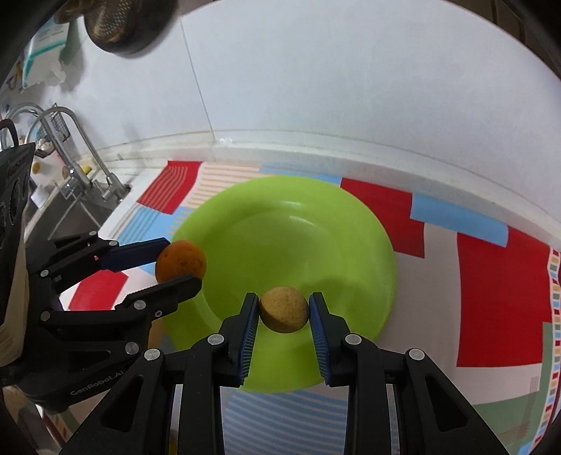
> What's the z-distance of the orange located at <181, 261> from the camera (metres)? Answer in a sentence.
From the lens, the orange located at <181, 261> is about 0.136 m away.
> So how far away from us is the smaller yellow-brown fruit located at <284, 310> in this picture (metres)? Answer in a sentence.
The smaller yellow-brown fruit located at <284, 310> sits 0.109 m from the camera.
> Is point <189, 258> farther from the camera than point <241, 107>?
No
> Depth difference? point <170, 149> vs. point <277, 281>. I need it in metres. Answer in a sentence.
Relative to point <277, 281>, point <170, 149> is further back by 0.122 m.
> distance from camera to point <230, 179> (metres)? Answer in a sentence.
The z-distance from the camera to point <230, 179> is 0.273 m.
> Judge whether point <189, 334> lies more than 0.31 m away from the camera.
No
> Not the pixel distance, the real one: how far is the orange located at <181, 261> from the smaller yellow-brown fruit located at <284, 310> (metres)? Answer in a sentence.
The orange located at <181, 261> and the smaller yellow-brown fruit located at <284, 310> sit about 0.079 m from each other.
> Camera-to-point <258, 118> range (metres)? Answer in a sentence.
The distance from the camera to point <258, 118> is 0.234 m.
